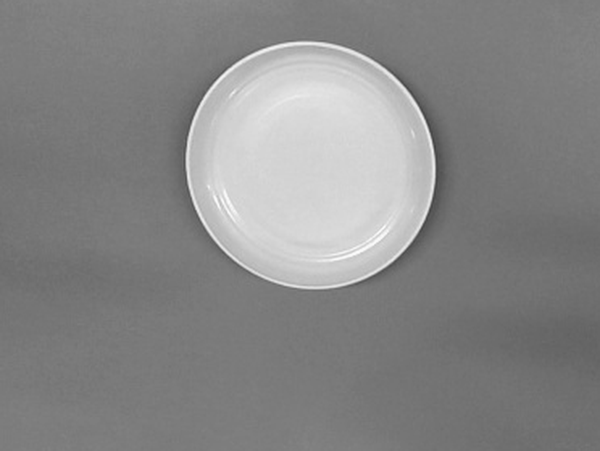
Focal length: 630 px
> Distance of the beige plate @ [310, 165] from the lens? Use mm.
517 millimeters.
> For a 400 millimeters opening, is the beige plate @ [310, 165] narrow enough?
Yes.
